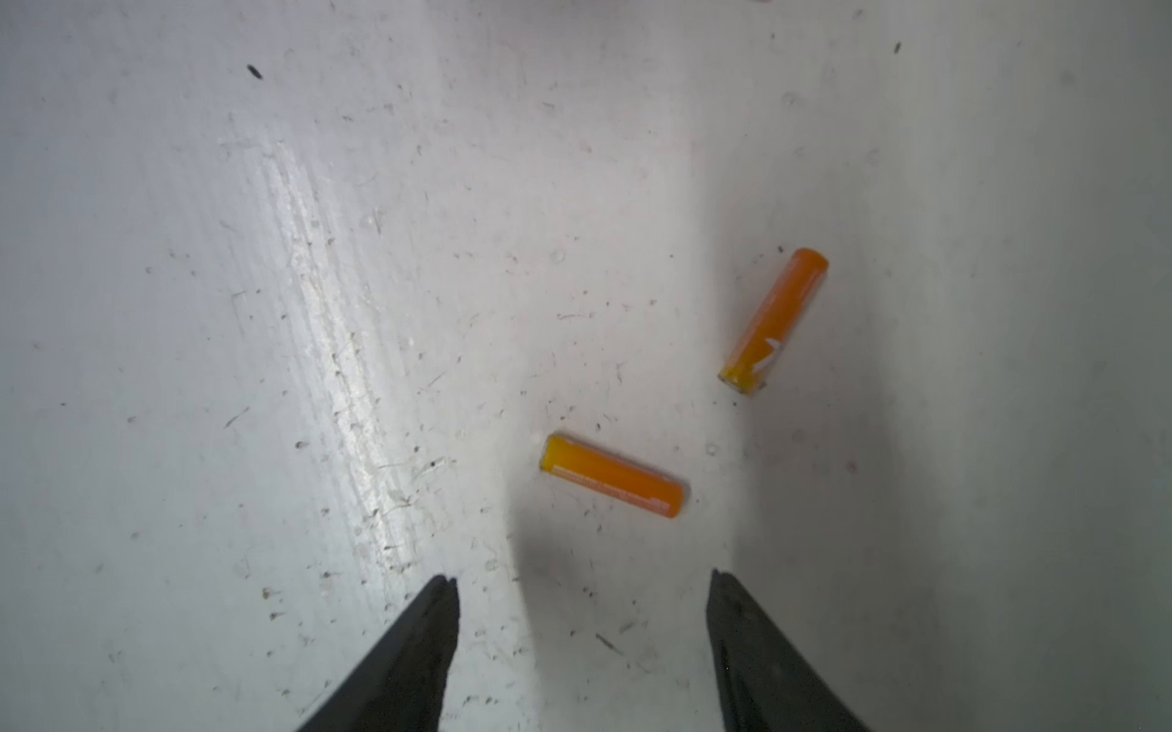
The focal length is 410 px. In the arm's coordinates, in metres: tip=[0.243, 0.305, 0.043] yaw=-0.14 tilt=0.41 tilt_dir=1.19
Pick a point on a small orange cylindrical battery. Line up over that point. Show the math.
Small orange cylindrical battery: pixel (751, 362)
Going straight down, the gripper lands at: (568, 526)
Offset right in the picture: about 0.052 m
Offset up in the picture: about 0.048 m
Picture right, in the arm's axes = (cos(yaw), sin(yaw)) = (cos(-0.14), sin(-0.14)) = (0.990, -0.140)
Picture up, in the arm's axes = (-sin(yaw), cos(yaw)) = (0.140, 0.990)
Move = offset right * picture right + offset up * picture up = 0.052 * (0.990, -0.140) + 0.048 * (0.140, 0.990) = (0.058, 0.040) m
Target = tip + move = (0.243, 0.305) + (0.058, 0.040) = (0.301, 0.345) m
Length of the move = sqrt(0.058^2 + 0.040^2) = 0.070 m
Lined up to begin with (within 0.02 m)? 0.070 >= 0.02, so no
